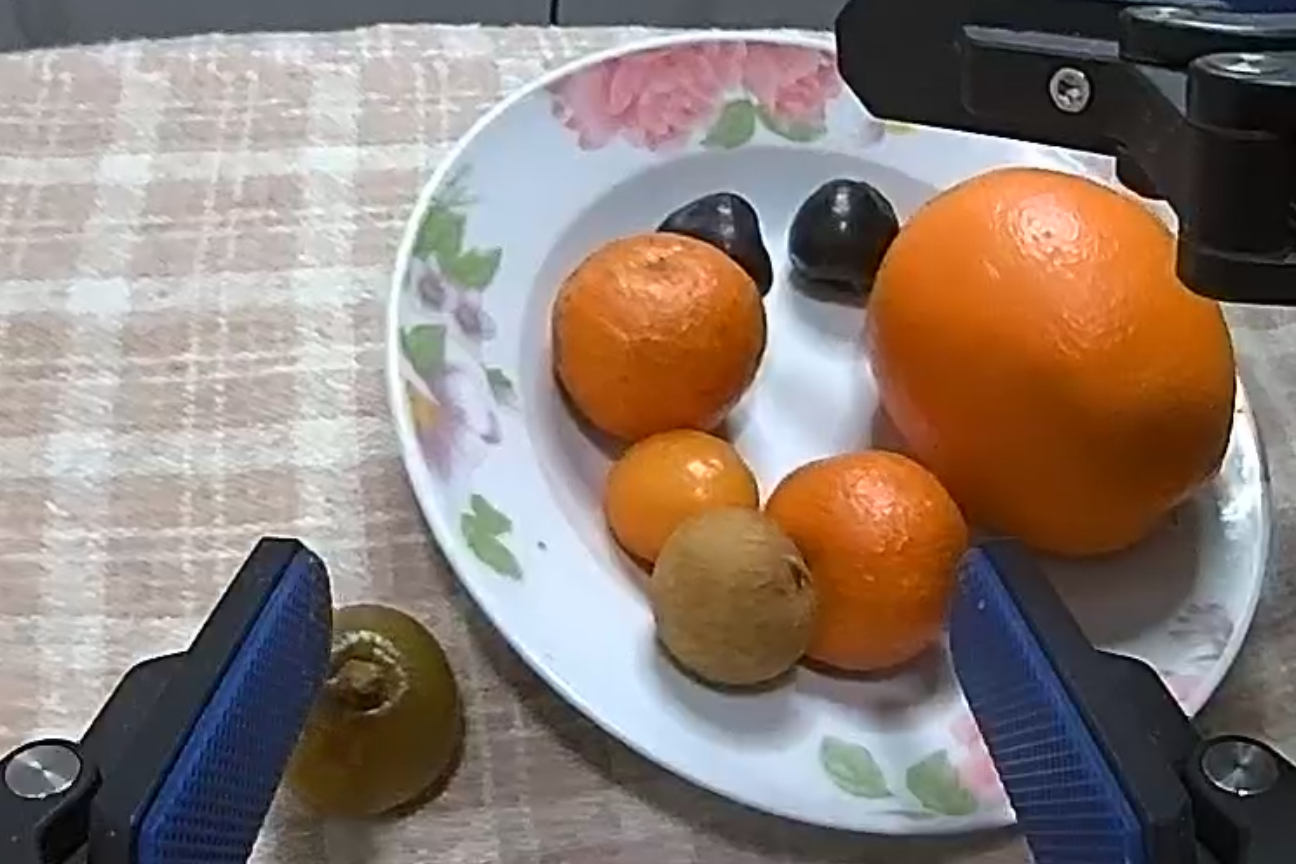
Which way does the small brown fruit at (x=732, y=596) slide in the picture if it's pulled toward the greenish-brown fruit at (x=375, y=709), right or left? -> left
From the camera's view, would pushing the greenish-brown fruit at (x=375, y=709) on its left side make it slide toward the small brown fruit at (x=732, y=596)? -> yes
